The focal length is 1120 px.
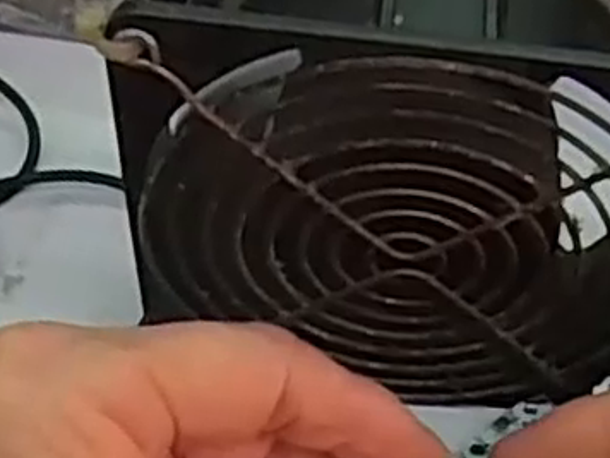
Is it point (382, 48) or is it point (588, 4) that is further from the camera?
point (588, 4)

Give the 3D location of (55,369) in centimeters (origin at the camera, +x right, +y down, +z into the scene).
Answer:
(-3.9, 2.2, 18.1)

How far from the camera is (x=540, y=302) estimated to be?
9.60 inches

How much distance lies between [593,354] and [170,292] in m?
0.098

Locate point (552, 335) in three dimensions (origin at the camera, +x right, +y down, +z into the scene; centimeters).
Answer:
(5.7, 2.4, 25.2)

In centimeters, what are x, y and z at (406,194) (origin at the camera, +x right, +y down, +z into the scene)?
(2.0, -0.7, 22.2)

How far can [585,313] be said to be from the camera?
24.5 centimetres

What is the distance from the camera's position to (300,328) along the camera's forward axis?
26.0 cm

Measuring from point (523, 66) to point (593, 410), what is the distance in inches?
2.71

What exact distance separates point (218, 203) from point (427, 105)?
0.172 ft

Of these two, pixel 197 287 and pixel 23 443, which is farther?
pixel 197 287

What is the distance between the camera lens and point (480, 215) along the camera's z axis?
0.223m

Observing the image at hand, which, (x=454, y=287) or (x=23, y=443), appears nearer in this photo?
(x=23, y=443)

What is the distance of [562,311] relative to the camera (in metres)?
0.244

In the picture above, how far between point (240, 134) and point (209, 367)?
45 millimetres

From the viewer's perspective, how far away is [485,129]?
0.203m

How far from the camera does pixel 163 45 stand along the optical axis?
19.9 cm

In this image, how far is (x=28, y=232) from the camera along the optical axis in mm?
315

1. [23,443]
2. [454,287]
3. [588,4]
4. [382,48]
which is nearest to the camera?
[23,443]

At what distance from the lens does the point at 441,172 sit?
0.215m

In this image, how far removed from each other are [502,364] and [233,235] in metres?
0.074

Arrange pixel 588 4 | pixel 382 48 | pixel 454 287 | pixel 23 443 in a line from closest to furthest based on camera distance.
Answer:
1. pixel 23 443
2. pixel 382 48
3. pixel 588 4
4. pixel 454 287

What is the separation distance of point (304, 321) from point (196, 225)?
39 millimetres
